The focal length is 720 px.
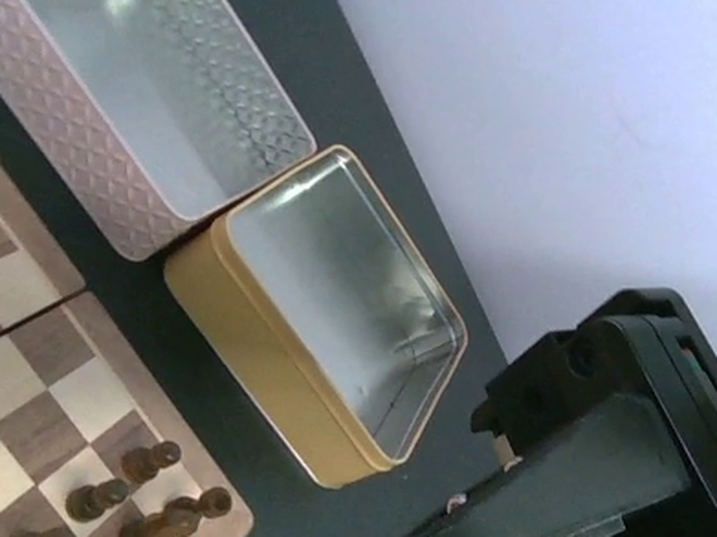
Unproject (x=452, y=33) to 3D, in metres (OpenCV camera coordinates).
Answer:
(0.101, -0.249, 0.792)

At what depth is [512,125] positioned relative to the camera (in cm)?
76.8

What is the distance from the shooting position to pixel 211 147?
51.6 cm

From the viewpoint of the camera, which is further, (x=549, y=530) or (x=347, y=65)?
(x=347, y=65)

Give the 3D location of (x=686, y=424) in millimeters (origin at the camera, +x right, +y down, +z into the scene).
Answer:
(58, 27, 122)

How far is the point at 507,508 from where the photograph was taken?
10.8 centimetres

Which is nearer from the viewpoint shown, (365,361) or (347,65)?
(365,361)

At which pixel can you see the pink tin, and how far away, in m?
(33, 125), 0.394 m

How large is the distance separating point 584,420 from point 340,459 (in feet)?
1.066

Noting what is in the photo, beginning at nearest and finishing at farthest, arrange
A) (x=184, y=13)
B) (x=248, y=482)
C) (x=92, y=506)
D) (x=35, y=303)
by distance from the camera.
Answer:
(x=92, y=506) → (x=35, y=303) → (x=248, y=482) → (x=184, y=13)

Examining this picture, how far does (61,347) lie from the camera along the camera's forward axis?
0.325 meters

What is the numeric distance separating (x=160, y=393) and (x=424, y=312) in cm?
27.0

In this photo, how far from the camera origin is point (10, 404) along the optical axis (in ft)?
0.966

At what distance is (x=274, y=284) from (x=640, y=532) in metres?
0.393

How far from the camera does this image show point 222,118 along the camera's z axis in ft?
1.764

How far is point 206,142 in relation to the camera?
20.18 inches

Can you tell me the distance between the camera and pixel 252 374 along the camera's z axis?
42.7 centimetres

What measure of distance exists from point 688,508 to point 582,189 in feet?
2.149
